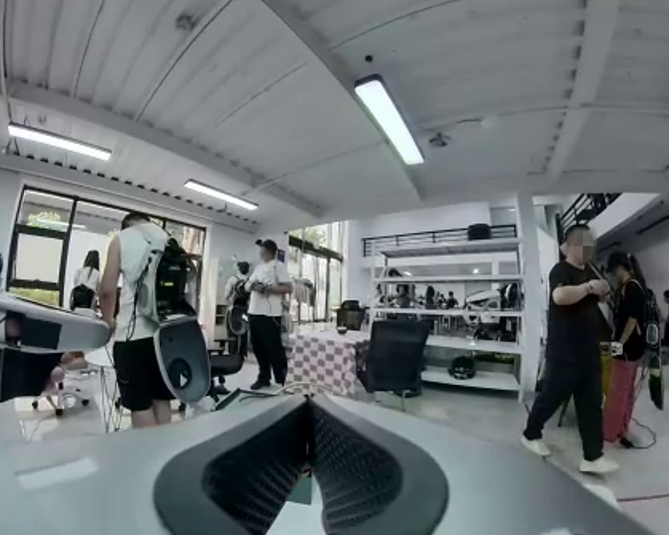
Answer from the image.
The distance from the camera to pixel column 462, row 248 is three hundred seven centimetres.
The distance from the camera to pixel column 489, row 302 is two hundred sixty-eight centimetres.
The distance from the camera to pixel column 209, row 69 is one hundred fifty-six centimetres.
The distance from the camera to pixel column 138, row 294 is one hundred one centimetres.
